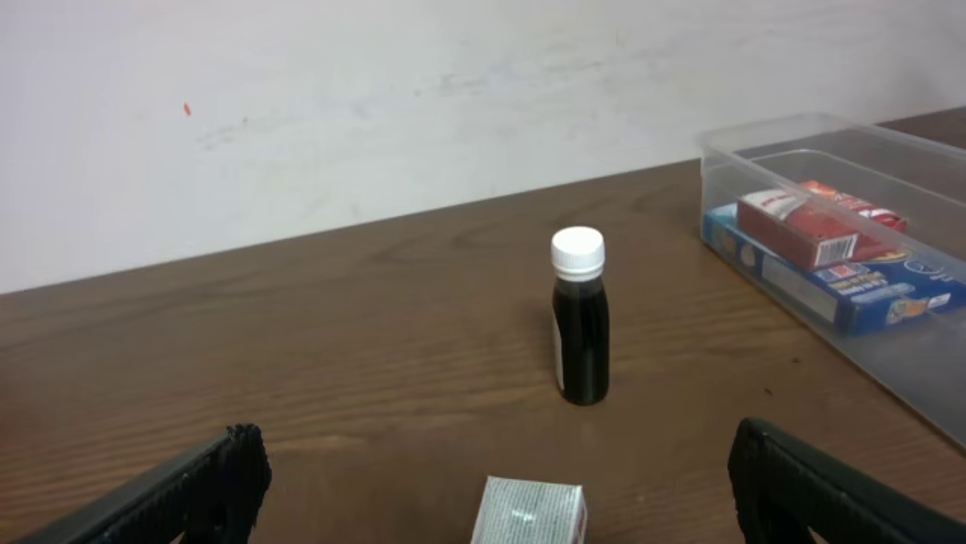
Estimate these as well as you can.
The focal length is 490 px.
Measuring sideways from the red pack, which edge of the frame, right or left, could a ruler reach in the shortest distance?
right
From the camera's view, the space between the red pack and the white cap at [578, 241] lies on which side of the red pack, right or left?
left
If only the white cap at [578, 241] can be moved, which way, right or left, should it go in the camera image to line up with the gripper?
left
If you stood opposite the camera facing the lens, which side is the container at [894, 168] on, right or left?
left
Which vertical rule-of-thirds line is the blue box at [867, 295] farther from: right or left?
left
